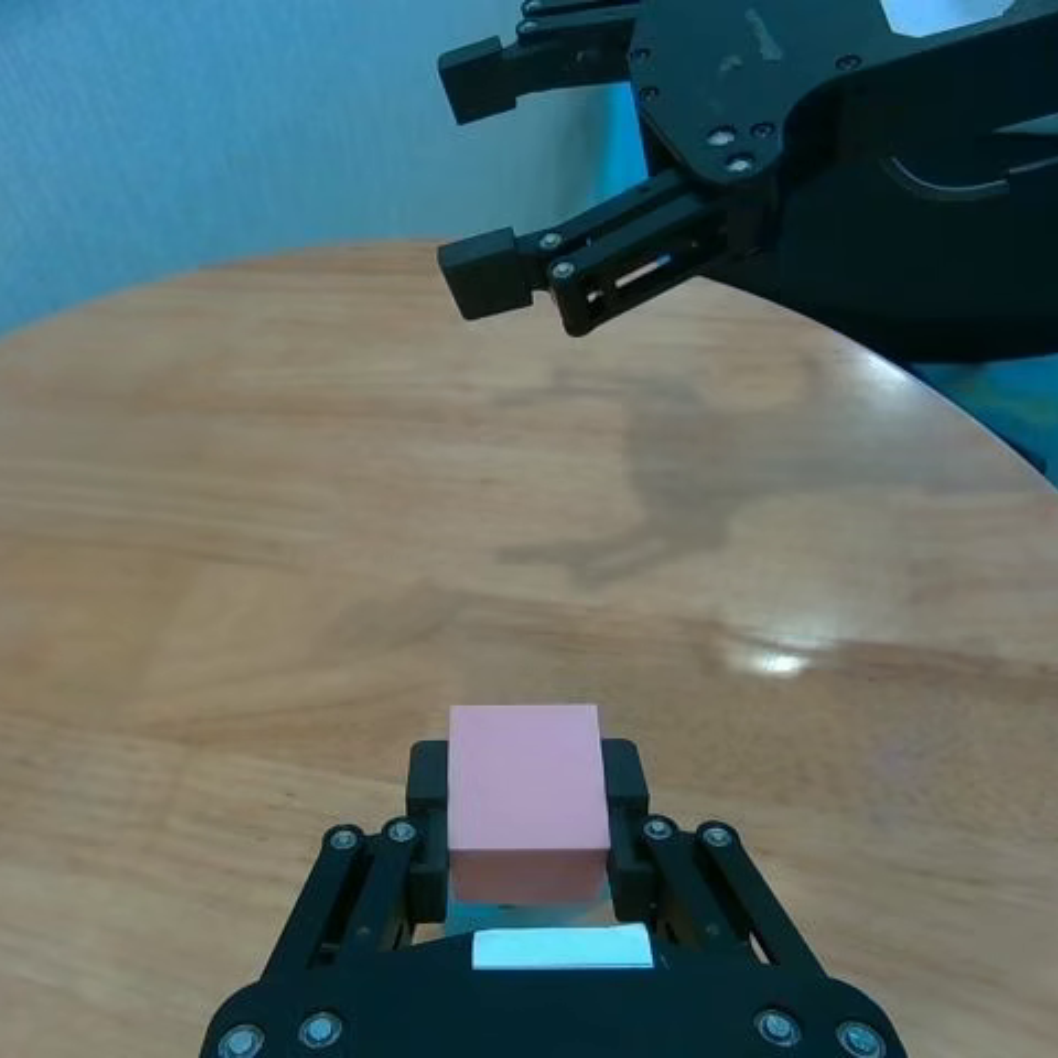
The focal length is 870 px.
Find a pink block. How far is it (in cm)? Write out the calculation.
Position in the image: (527, 803)
Edge pixels: (527, 706), (527, 902)
Span in pixels = 902 − 706 = 196 px
True span ≈ 3.7 cm
Depth = focal length × true span / span in pixels = 870 × 3.7 / 196 = 16.4 cm
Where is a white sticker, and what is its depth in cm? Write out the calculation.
Position in the image: (585, 946)
Edge pixels: (472, 946), (649, 946)
Span in pixels = 649 − 472 = 177 px
True span ≈ 2.2 cm
Depth = focal length × true span / span in pixels = 870 × 2.2 / 177 = 10.8 cm
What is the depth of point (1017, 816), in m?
0.241
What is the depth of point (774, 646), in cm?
28.5
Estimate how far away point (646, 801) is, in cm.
16.0
